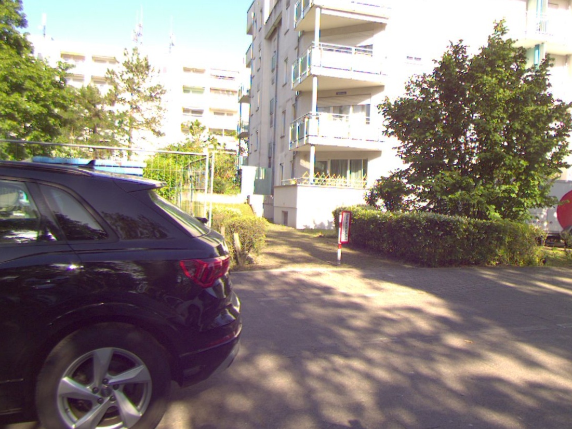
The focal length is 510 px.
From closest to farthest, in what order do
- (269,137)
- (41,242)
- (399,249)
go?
(41,242) < (399,249) < (269,137)

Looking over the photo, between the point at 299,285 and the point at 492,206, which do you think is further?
the point at 492,206

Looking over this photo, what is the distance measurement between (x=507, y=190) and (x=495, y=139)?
1206 millimetres

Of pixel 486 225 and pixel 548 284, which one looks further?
pixel 486 225

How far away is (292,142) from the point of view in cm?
2286

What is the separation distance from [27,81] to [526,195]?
18994 mm

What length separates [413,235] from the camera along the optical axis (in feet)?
33.9

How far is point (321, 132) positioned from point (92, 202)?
18985mm

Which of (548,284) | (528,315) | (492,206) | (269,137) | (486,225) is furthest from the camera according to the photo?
(269,137)

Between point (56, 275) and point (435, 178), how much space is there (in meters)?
10.2

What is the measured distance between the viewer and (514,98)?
11015mm

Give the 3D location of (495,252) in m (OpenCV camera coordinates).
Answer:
(4.62, 0.79, 10.98)

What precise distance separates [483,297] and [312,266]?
317cm

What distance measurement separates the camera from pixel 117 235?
3.04 metres

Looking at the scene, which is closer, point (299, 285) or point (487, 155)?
point (299, 285)

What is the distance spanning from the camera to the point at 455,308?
6554 millimetres

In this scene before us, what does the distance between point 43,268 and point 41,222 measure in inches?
11.3

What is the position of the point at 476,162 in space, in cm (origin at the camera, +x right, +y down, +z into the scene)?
(473, -123, 1242)

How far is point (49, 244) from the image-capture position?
2897mm

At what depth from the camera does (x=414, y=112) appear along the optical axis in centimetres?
1135

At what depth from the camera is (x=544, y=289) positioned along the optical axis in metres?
8.12

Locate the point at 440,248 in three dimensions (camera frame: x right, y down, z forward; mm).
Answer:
(3219, 674, 10451)

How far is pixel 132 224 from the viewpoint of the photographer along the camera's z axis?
10.0 ft
